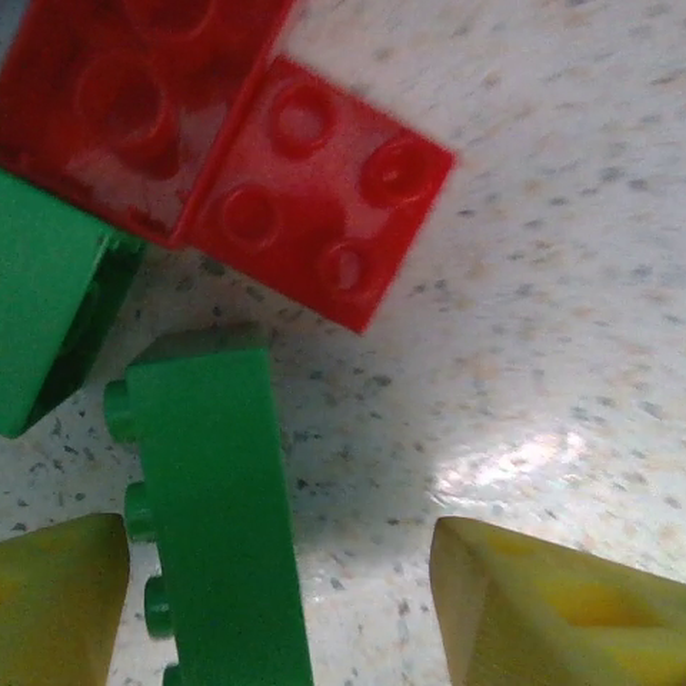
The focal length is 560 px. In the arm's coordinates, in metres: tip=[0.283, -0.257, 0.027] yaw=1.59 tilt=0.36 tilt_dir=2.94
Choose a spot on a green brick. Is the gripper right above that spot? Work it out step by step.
Green brick: pixel (220, 516)
Spot straight below the gripper: (277, 546)
Error right in the picture: about -0.009 m
Error up in the picture: about 0.012 m
Picture right, in the arm's axes = (cos(yaw), sin(yaw)) = (cos(1.59), sin(1.59)) = (-0.019, 1.000)
Picture up, in the arm's axes = (-sin(yaw), cos(yaw)) = (-1.000, -0.019)
Move = error right * picture right + error up * picture up = -0.009 * (-0.019, 1.000) + 0.012 * (-1.000, -0.019) = (-0.012, -0.009) m
Target = tip + move = (0.283, -0.257) + (-0.012, -0.009) = (0.271, -0.266) m
Distance to move = sqrt((-0.012)^2 + (-0.009)^2) = 0.015 m
Lined up (within 0.02 m)? 0.015 < 0.02, so yes
